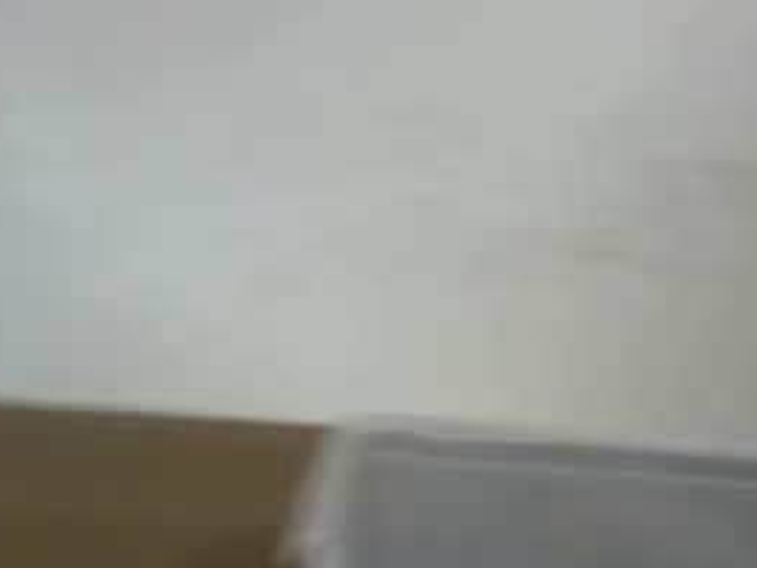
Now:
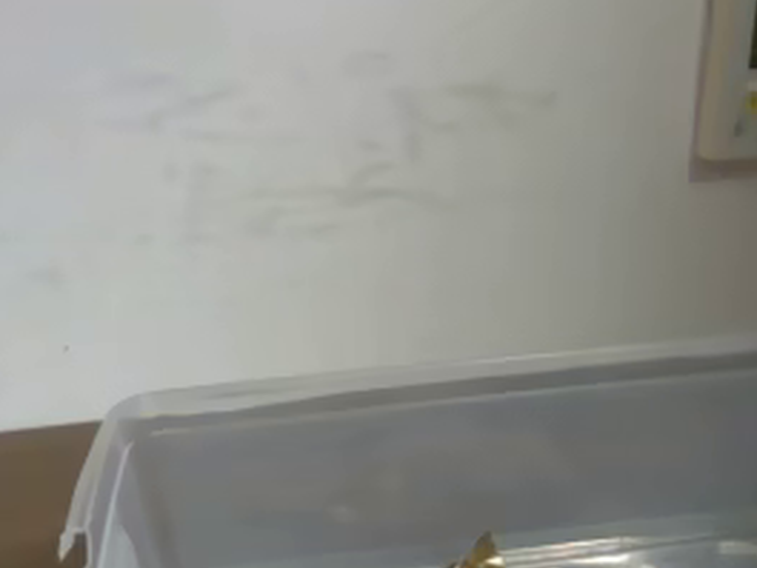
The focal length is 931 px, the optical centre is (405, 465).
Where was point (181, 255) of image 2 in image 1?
[409, 283]
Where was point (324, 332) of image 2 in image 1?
[528, 378]
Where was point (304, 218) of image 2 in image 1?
[532, 266]
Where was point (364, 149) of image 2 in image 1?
[604, 210]
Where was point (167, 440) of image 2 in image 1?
[386, 462]
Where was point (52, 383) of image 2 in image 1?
[266, 381]
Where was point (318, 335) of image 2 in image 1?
[522, 380]
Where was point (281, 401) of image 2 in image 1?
[499, 447]
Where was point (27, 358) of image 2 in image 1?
[248, 354]
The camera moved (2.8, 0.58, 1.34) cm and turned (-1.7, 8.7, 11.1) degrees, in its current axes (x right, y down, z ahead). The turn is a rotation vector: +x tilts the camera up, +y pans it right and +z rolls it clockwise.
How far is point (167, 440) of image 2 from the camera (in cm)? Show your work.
In image 1: (386, 462)
Lens distortion: small
Without the rotation = (386, 462) rotated by (1.7, -8.7, -11.1) degrees = (241, 452)
Shift in x = 241 − 167 = 74 px
Pixels from centre = 241 − 405 = -164 px
Depth = (focal length × move right − pixels from centre × move ahead) / shift = (931 × 2.8 − (-164) × 1.34) / 74 = (2606.8 − (-219.76)) / 74 = 2826.56 / 74 = 38.2 cm
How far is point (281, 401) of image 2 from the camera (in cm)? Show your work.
In image 1: (499, 447)
Lens distortion: small
Without the rotation = (499, 447) rotated by (1.7, -8.7, -11.1) degrees = (350, 415)
Shift in x = 350 − 281 = 69 px
Pixels from centre = 350 − 405 = -55 px
Depth = (focal length × move right − pixels from centre × move ahead) / shift = (931 × 2.8 − (-55) × 1.34) / 69 = (2606.8 − (-73.7)) / 69 = 2680.5 / 69 = 38.8 cm
